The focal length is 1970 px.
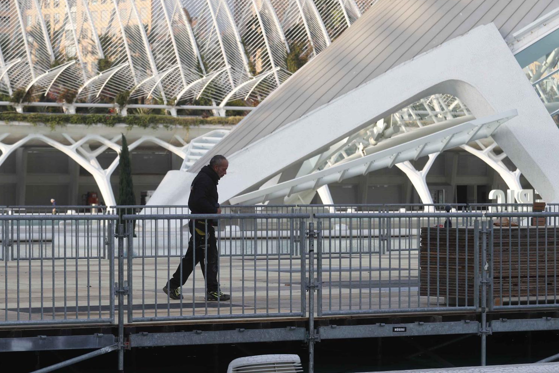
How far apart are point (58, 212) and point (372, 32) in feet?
29.9

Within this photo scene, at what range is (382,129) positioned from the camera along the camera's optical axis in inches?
2287

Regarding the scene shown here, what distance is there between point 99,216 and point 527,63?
30910mm

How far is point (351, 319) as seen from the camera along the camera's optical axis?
17.8 meters

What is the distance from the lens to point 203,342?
16.9 metres

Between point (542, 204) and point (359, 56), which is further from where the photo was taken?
point (359, 56)

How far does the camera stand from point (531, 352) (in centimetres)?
2236

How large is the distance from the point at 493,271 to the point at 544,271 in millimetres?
850

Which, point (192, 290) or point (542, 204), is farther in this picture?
point (542, 204)

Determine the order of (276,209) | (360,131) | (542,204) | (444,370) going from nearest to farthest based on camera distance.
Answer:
1. (444,370)
2. (542,204)
3. (276,209)
4. (360,131)

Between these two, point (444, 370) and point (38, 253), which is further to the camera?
point (38, 253)

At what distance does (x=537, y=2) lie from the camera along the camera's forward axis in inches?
1848

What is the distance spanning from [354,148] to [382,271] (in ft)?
180

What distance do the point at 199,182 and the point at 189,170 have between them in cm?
2981

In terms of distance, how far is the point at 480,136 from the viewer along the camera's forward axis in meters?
45.2

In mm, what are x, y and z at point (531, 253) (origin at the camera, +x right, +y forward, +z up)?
(2422, 18925, -644)

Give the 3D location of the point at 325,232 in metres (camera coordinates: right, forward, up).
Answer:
(0.49, 20.63, -0.48)

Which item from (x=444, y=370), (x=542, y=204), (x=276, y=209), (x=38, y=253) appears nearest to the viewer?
(x=444, y=370)

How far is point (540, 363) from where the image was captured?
16.9 metres

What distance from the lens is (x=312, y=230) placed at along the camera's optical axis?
17230mm

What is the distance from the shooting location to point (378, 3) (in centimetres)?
5311

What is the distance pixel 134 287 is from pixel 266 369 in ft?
20.2

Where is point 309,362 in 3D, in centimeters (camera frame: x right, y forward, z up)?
(27, 1753, -156)
